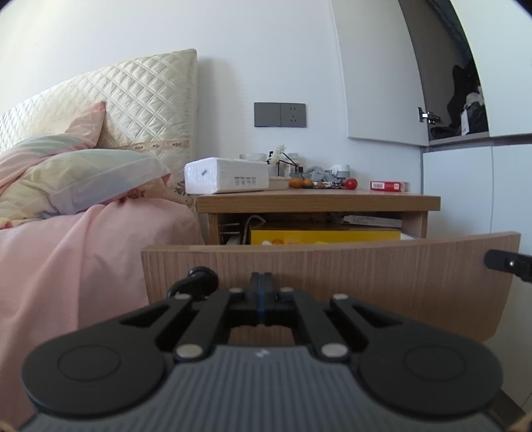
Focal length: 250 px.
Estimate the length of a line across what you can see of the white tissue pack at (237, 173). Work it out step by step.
True span ≈ 15.4 cm
Edges: (184, 177), (267, 171)
Apparent span = √((267 - 184)² + (177 - 171)²) = 83 px
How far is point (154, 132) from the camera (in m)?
0.604
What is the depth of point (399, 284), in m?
0.163
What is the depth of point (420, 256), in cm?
16.1
